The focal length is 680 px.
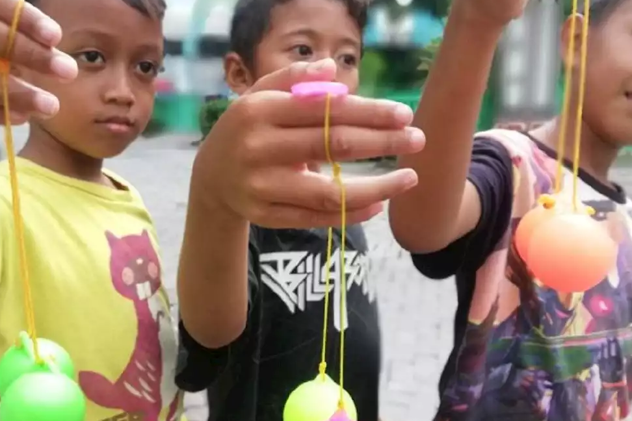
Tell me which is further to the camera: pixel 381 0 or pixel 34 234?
pixel 381 0

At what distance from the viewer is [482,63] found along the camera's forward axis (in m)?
0.43

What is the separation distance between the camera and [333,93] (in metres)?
0.34

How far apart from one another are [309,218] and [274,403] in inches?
13.4

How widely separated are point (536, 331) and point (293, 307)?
22cm

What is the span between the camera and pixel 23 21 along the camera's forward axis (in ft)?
1.04

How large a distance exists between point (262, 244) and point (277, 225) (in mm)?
289

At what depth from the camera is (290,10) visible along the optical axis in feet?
2.35

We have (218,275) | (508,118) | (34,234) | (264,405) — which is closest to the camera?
(218,275)

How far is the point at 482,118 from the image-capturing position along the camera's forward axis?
0.53 metres

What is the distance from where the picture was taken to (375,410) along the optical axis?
0.70m

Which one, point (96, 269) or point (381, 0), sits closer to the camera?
point (96, 269)

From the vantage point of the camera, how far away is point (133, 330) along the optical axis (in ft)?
1.93

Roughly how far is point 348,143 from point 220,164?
7 cm

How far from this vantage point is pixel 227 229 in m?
0.41

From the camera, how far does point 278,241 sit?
0.66 m

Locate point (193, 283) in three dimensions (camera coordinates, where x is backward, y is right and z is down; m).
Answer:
(-0.45, -0.08, 0.05)

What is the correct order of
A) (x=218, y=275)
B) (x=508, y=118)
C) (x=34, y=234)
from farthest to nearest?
1. (x=508, y=118)
2. (x=34, y=234)
3. (x=218, y=275)

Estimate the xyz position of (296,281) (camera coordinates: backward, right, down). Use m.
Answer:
(-0.65, -0.02, 0.07)

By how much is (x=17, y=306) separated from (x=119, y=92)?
200 millimetres

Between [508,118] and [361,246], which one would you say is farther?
[508,118]

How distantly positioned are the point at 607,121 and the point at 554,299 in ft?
0.55

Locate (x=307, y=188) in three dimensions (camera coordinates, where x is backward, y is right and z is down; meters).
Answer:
(-0.35, 0.00, -0.01)
